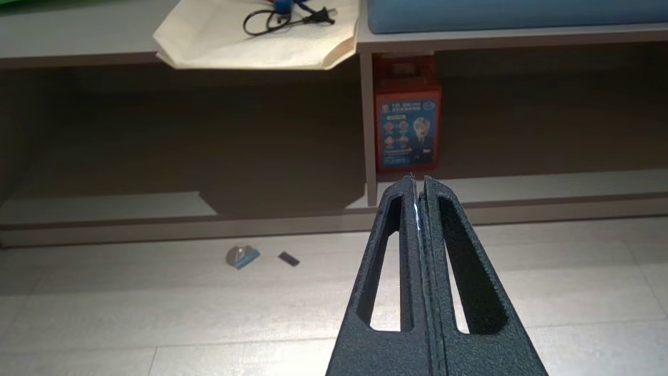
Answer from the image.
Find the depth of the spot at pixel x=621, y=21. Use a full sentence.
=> Along the camera's viewing axis, the spot at pixel x=621, y=21 is 27.3 inches out.
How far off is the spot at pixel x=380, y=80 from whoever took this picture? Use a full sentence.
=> The camera is separated from the spot at pixel x=380, y=80 by 36.6 inches.
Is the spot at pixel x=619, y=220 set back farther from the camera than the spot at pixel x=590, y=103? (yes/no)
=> no
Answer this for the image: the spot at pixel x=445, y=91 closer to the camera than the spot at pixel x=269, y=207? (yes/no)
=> no
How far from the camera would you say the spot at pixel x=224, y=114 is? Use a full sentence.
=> The distance between the lens and the spot at pixel x=224, y=114 is 48.0 inches.
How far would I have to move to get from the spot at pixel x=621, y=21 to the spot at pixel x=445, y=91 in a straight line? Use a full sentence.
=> The 3D distance between the spot at pixel x=621, y=21 and the spot at pixel x=445, y=91 comes to 21.6 inches.
